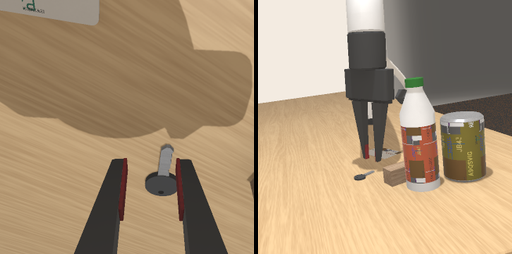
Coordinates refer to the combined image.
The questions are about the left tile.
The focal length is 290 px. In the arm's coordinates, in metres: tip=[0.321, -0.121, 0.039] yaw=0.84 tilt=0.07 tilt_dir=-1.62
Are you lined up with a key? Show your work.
Key: at (163, 176)
Where the gripper would land: (153, 134)
Error right in the image ≈ 0.007 m
Error up in the image ≈ -0.033 m
Image right, in the arm's axes = (cos(yaw), sin(yaw)) = (cos(0.84), sin(0.84)) = (0.667, 0.745)
Image up, in the arm's axes = (-sin(yaw), cos(yaw)) = (-0.745, 0.667)
Move = error right × image right + error up × image up = 0.007 × (0.667, 0.745) + (-0.033) × (-0.745, 0.667) = (0.029, -0.017) m
Goal = tip + move = (0.321, -0.121) + (0.029, -0.017) = (0.350, -0.138) m
Length of the move = √(0.029² + (-0.017)²) = 0.034 m
Lined up (within 0.02 m)? 0.034 ≥ 0.02, so no
